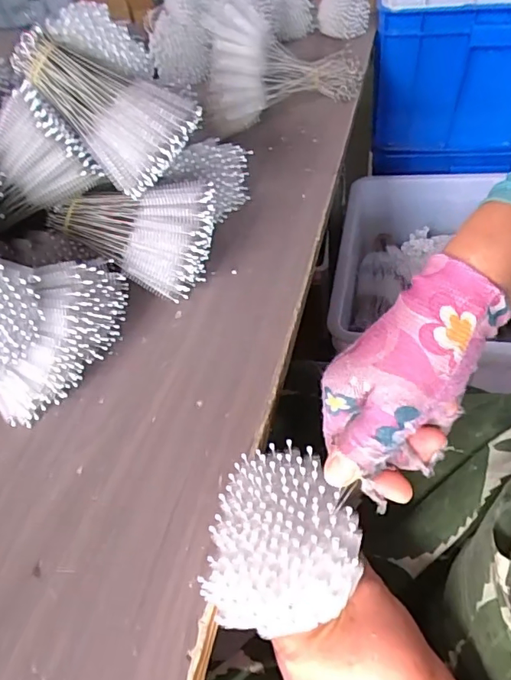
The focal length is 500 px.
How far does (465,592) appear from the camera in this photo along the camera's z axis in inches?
12.23

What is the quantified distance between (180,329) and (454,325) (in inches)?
9.56

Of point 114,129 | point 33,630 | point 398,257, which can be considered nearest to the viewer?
point 33,630

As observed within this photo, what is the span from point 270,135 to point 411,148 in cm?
42.5

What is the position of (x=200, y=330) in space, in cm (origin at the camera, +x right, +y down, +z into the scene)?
(-4.7, -0.8, 42.4)

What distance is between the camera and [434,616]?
32.4cm

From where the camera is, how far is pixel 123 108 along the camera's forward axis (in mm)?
398

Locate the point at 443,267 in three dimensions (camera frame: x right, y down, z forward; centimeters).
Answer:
(9.3, -3.6, 25.0)

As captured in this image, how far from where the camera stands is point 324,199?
0.541m

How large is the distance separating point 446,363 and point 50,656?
25.0 centimetres

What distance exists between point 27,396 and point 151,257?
5.67 inches

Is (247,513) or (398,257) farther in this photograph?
(398,257)

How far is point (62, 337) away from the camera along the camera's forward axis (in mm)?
359

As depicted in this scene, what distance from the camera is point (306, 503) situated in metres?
0.272

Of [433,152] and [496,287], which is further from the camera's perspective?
[433,152]

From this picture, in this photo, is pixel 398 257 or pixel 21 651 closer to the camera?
pixel 21 651

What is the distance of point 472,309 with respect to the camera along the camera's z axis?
0.240 metres

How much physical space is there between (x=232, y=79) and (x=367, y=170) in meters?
0.496

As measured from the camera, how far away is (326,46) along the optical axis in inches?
35.11

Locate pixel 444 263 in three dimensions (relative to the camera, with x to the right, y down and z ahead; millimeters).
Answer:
(94, -38, 251)

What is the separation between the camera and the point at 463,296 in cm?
24.0

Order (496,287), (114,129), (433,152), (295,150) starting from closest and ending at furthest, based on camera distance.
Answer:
(496,287), (114,129), (295,150), (433,152)

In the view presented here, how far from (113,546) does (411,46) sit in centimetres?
89.1
